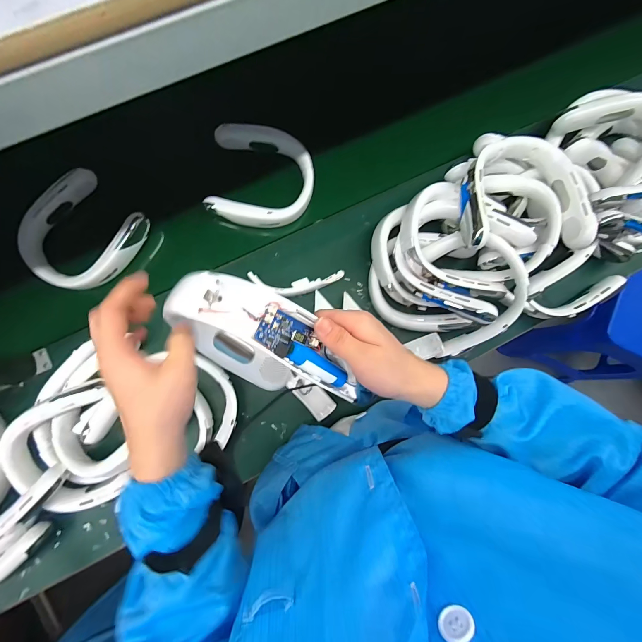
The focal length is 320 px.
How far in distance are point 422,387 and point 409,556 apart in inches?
4.83

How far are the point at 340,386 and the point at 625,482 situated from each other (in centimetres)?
23.9

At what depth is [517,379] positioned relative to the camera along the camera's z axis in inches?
11.22

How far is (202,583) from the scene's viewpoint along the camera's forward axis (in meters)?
0.27

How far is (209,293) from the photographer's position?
263mm

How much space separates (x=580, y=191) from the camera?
536 millimetres

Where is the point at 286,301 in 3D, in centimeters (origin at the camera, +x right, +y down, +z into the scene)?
(-3.0, -1.6, 27.0)

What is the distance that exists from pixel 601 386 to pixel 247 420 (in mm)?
1686

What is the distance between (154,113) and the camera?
2.179 ft

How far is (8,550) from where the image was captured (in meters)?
0.52

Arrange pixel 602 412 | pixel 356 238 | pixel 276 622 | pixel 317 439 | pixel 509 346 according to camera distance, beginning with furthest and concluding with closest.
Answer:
pixel 509 346 → pixel 356 238 → pixel 317 439 → pixel 602 412 → pixel 276 622

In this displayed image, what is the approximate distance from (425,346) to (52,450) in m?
0.67

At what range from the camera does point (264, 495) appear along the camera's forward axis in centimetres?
43.6

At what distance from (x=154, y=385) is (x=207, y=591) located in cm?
18.6

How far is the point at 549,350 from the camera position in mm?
1302

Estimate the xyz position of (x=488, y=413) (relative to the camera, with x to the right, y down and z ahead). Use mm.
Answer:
(151, 84, 285)

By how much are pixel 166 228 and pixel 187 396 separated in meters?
0.56

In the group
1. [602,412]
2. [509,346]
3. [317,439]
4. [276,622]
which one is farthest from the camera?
[509,346]

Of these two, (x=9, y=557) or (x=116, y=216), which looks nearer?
(x=9, y=557)

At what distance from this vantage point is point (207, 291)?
0.26m

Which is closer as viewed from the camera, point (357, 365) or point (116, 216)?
point (357, 365)

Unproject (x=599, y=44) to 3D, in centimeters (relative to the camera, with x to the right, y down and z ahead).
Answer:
(66.4, -66.0, 75.5)

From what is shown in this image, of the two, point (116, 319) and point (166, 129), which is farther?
point (166, 129)
